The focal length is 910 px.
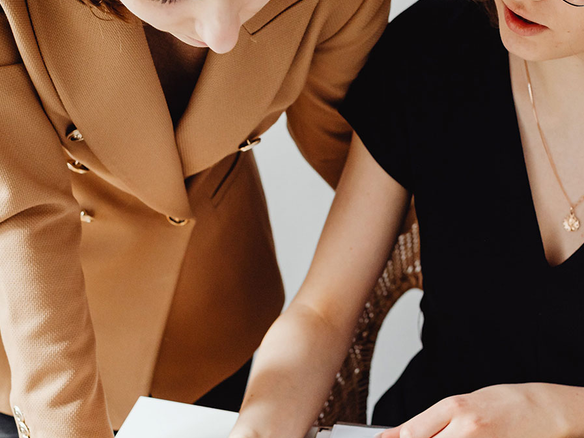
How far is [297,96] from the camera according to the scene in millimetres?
1224

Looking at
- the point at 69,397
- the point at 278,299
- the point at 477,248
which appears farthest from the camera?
the point at 278,299

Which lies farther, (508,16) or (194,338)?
(194,338)

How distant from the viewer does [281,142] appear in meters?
1.75

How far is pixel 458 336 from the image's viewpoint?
4.16 ft

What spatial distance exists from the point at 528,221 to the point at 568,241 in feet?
0.19

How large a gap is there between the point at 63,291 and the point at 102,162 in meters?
0.17

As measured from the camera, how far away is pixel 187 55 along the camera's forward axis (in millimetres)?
1123

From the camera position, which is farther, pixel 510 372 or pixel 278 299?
pixel 278 299

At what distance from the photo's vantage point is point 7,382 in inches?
50.9

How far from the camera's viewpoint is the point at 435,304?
4.25 feet

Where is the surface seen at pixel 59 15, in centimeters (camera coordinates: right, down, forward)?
(-25, -22, 98)

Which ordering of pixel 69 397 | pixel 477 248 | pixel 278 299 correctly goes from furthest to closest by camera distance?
pixel 278 299 > pixel 477 248 > pixel 69 397

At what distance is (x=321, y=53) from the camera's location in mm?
1189

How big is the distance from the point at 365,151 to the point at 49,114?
43 cm

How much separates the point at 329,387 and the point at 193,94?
408 millimetres

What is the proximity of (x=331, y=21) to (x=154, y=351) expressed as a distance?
1.80ft

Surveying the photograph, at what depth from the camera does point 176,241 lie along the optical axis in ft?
4.15

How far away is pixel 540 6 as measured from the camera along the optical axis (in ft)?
3.24

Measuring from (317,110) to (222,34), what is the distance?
18.1 inches

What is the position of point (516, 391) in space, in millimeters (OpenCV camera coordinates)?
(250, 192, 1005)

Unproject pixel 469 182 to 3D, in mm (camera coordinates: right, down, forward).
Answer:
(235, -48, 1204)
